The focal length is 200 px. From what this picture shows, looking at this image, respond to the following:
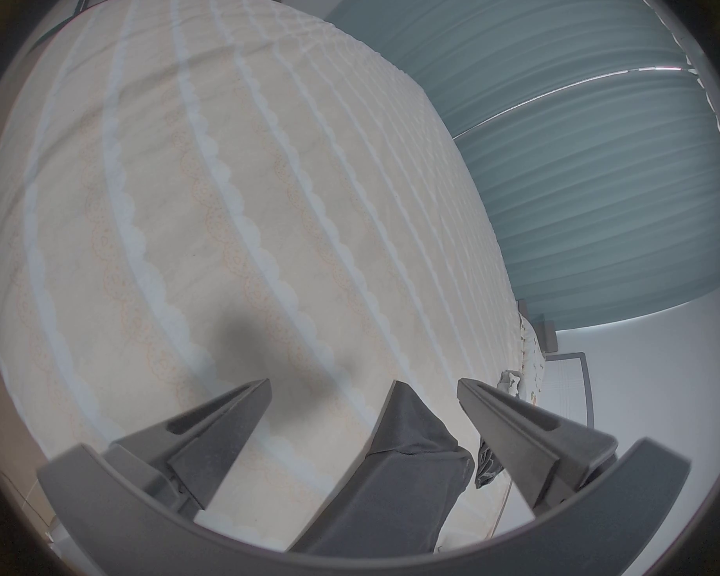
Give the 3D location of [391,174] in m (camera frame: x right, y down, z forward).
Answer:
(0.052, -0.185, 0.301)

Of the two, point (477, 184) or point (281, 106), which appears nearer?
point (281, 106)

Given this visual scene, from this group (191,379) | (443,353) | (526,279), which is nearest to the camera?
(191,379)

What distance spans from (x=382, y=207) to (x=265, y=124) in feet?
0.57

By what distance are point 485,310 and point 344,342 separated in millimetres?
507

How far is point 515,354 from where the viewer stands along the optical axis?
80.9 cm

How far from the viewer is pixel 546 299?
125.7 centimetres

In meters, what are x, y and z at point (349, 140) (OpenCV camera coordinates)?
(-0.015, -0.205, 0.244)

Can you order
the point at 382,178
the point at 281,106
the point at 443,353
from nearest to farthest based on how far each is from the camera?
1. the point at 281,106
2. the point at 382,178
3. the point at 443,353

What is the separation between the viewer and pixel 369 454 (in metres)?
0.16

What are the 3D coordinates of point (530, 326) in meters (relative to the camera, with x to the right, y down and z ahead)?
(1.103, 0.255, 1.066)

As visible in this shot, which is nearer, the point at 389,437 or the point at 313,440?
the point at 313,440

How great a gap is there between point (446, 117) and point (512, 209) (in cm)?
77.3

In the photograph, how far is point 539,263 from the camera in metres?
1.17

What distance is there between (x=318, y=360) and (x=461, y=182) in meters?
0.80

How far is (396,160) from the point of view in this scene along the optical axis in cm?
32.6

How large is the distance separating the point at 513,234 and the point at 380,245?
4.816 feet

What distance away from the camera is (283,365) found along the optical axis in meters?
0.14

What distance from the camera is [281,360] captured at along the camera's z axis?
0.14 m

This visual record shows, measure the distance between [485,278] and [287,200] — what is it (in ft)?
2.10

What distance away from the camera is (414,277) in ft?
0.93

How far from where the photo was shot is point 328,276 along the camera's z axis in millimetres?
185

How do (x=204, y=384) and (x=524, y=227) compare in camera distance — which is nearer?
(x=204, y=384)
